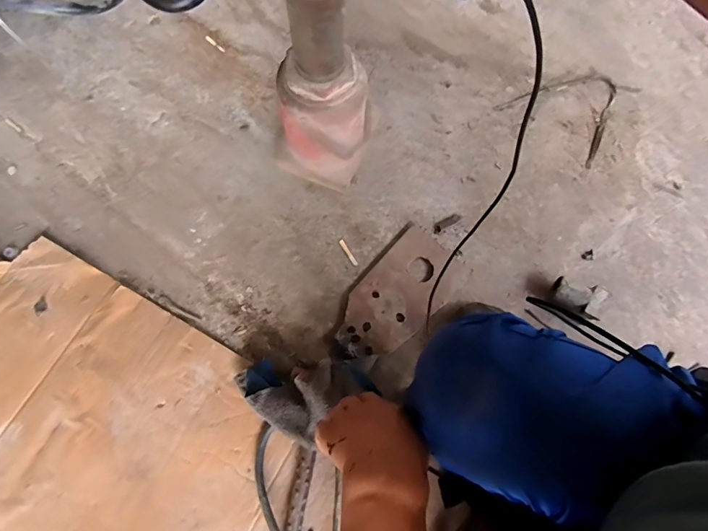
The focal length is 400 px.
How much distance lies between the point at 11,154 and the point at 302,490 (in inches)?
32.04

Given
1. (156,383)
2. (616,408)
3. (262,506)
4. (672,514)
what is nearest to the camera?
(672,514)

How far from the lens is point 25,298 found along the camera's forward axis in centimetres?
67.1

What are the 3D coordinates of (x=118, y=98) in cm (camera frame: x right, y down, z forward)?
(-47.3, -33.5, 79.5)

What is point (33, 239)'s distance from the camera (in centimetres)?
70.9

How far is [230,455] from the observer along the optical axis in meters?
0.627

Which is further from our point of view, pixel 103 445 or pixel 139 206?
pixel 139 206

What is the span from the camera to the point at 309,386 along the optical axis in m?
0.589

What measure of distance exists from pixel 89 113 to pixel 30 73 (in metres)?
0.163

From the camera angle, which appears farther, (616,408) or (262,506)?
(262,506)

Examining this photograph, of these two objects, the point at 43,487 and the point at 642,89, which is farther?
the point at 642,89

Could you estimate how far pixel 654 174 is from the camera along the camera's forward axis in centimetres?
79.6

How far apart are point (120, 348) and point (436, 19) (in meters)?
0.915

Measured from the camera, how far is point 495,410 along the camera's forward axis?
29.8 cm

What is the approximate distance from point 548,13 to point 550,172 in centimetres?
39.0

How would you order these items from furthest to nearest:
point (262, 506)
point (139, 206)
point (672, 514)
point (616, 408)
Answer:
point (139, 206) > point (262, 506) > point (616, 408) > point (672, 514)

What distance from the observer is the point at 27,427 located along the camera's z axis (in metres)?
0.624

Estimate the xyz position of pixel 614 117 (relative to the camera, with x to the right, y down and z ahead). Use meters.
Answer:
(0.529, -0.300, 0.827)

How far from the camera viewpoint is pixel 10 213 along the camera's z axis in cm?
72.3

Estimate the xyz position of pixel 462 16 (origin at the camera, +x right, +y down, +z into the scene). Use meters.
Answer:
(0.235, -0.543, 0.879)

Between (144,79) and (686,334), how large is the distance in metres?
1.132

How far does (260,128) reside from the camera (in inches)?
31.11

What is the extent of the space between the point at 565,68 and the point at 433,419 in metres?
0.866
